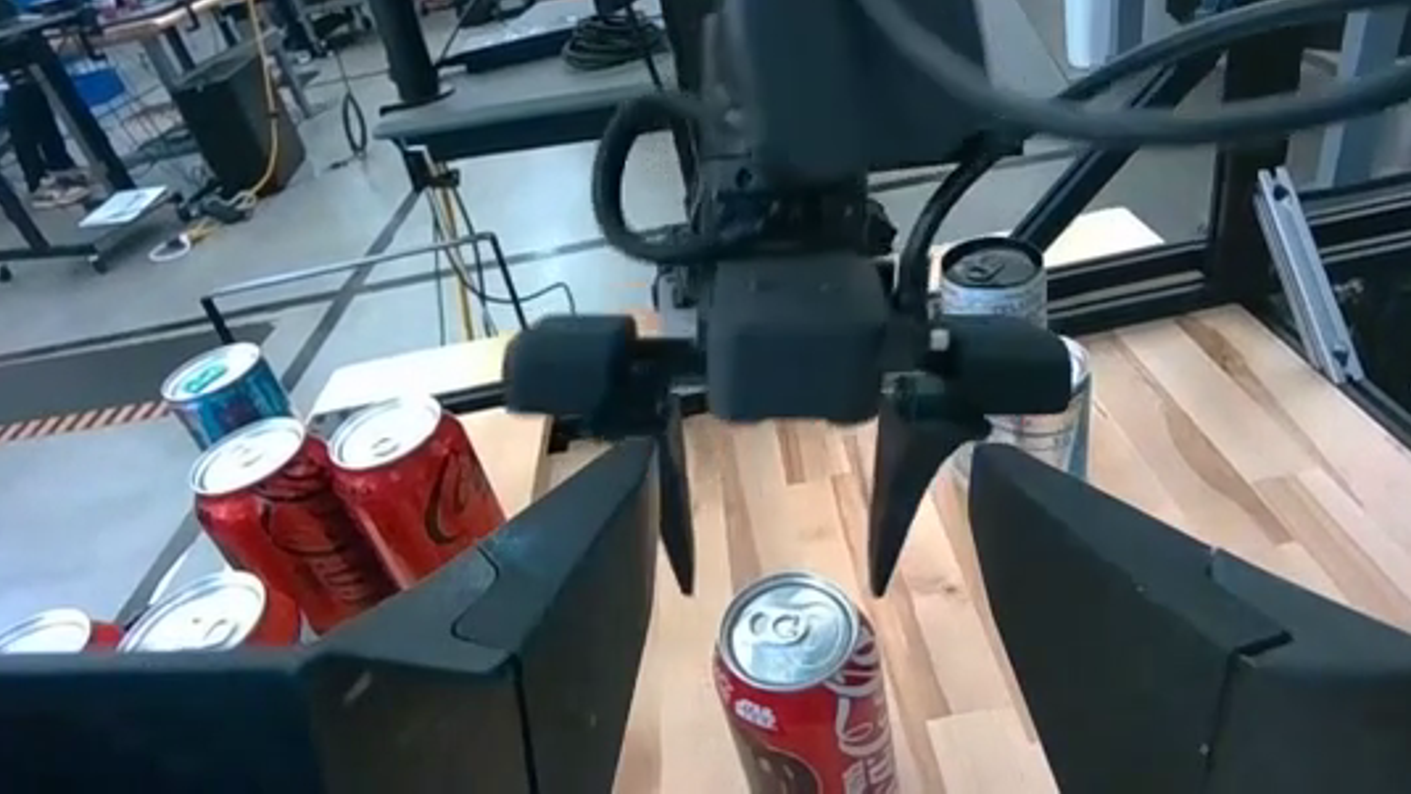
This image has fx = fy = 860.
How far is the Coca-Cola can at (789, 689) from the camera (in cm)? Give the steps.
Physical size ≈ 6.1 cm
Opposite edges: (721, 701), (882, 675)
Size in pixels = √((882 - 721)² + (701 - 675)²) = 163 px
Depth = focal length · physical size / size in pixels = 860 · 6.1 / 163 = 32.2 cm
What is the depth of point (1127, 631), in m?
0.070
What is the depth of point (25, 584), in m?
1.970
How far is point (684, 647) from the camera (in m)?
0.475
